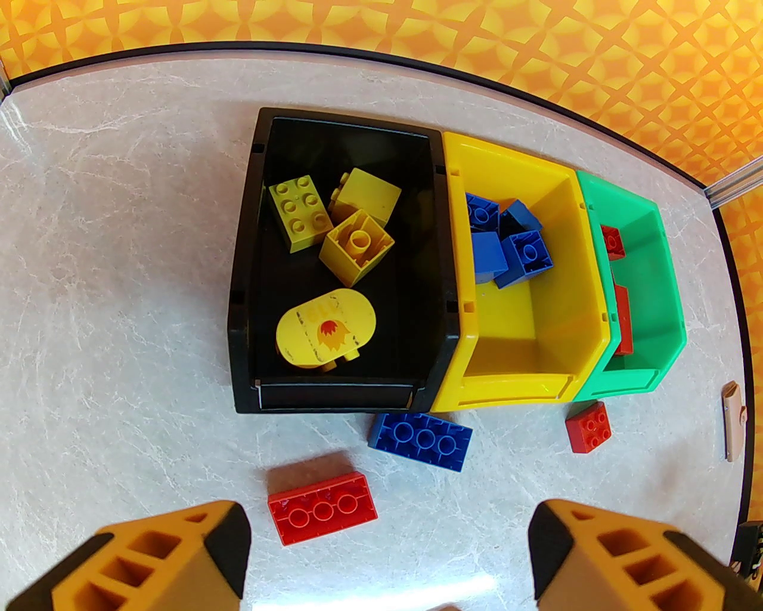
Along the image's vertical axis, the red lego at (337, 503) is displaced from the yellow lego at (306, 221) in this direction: down.
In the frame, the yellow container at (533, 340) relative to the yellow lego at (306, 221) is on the right.
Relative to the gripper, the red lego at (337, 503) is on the left.
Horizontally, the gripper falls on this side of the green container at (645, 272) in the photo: left
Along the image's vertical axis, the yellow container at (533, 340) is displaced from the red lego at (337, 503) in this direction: up.
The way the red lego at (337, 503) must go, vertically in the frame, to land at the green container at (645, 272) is up.
